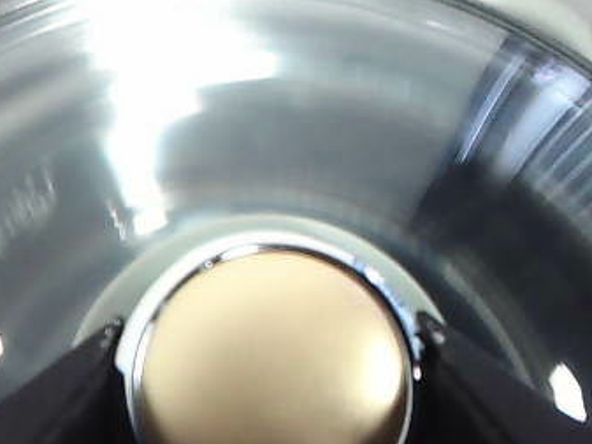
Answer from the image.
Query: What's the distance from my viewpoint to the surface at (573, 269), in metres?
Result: The depth is 0.212 m.
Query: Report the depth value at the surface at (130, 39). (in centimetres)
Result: Roughly 18.6 cm from the viewpoint.
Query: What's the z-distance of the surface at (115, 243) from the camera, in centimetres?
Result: Depth: 20.1 cm.
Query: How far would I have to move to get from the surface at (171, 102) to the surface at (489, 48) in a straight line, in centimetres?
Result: They're about 8.1 cm apart.
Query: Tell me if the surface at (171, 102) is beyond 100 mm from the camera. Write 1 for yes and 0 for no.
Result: 1
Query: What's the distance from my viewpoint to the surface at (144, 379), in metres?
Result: 0.103 m from the camera.
